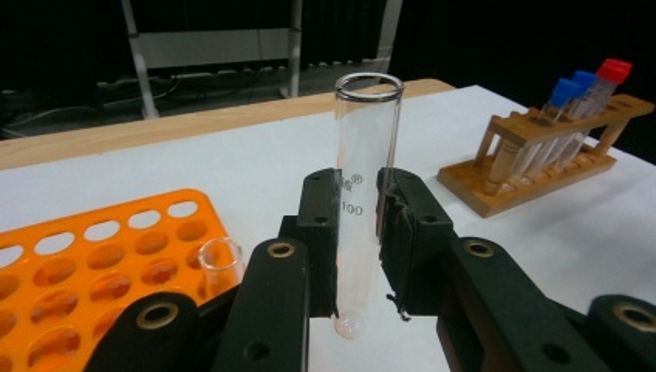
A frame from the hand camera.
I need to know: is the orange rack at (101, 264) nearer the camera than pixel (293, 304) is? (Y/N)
N
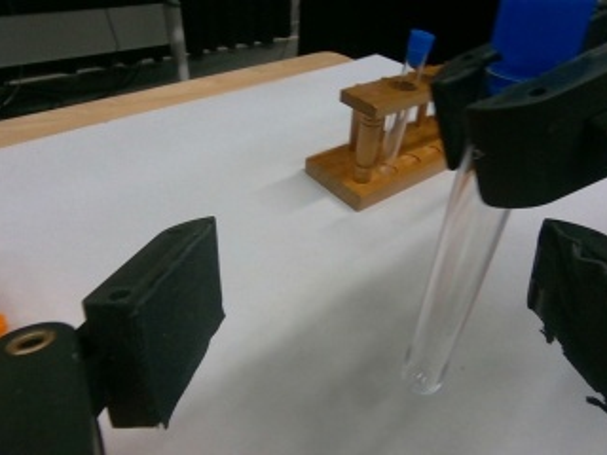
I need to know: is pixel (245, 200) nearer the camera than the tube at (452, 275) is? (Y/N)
N
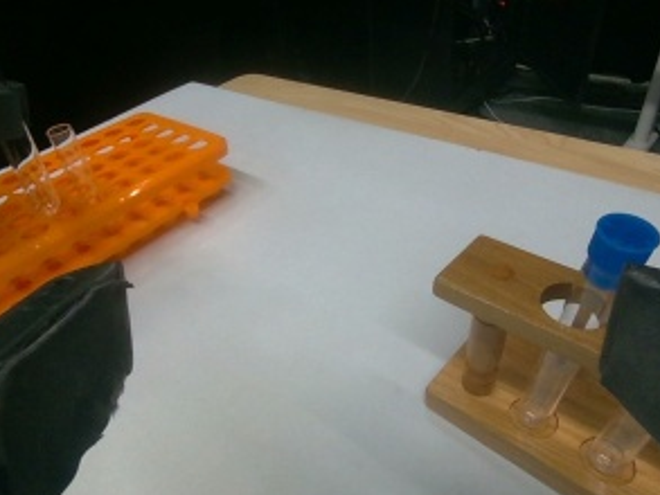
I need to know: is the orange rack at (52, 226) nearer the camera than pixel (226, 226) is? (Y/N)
Y
